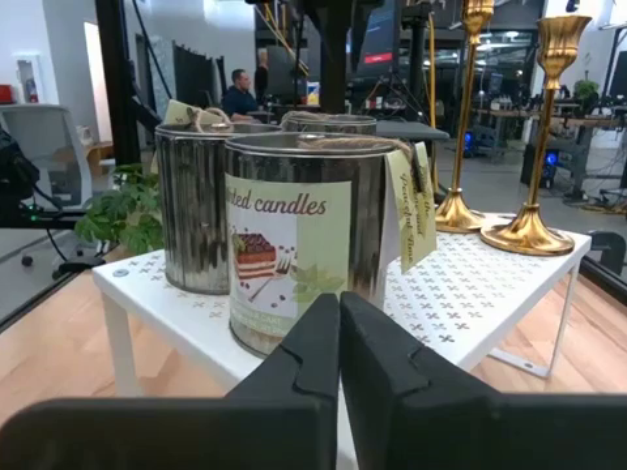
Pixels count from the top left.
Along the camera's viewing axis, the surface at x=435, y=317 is 22cm out.
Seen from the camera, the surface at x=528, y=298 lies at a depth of 24cm.
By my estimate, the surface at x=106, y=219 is 60cm from the camera.
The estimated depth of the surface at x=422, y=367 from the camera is 7cm.
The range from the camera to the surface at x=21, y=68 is 414cm.
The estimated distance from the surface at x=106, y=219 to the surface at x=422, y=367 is 63cm.
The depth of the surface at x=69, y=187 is 237cm.
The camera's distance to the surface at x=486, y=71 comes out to 564cm.
